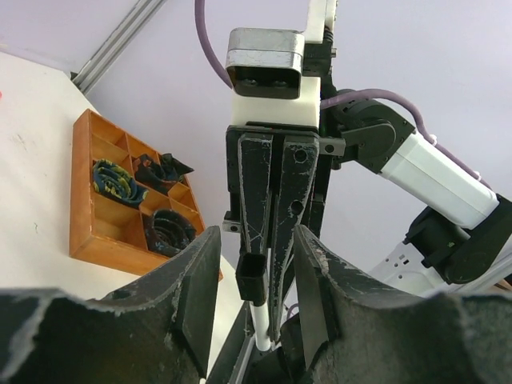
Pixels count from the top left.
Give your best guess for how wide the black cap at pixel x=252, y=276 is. The black cap at pixel x=252, y=276: about 12 millimeters.
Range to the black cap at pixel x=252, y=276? About 138 millimeters from the camera.
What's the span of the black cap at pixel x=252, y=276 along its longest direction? It comes to about 22 millimeters.
